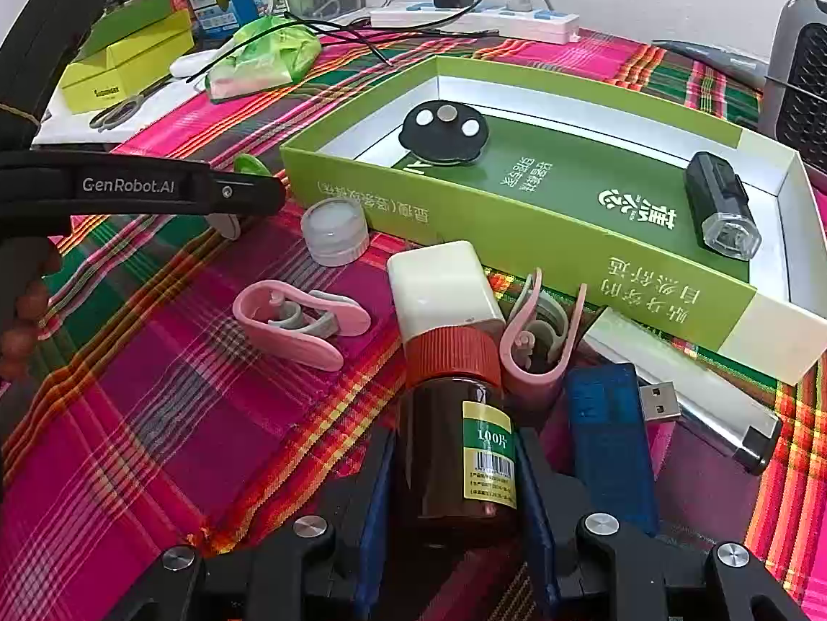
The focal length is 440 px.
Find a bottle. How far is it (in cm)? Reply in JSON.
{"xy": [454, 475], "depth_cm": 9.2}
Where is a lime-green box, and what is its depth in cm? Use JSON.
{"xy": [574, 189], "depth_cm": 20.4}
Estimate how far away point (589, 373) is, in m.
0.123
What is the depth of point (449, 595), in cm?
10.1
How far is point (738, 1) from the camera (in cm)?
38.1
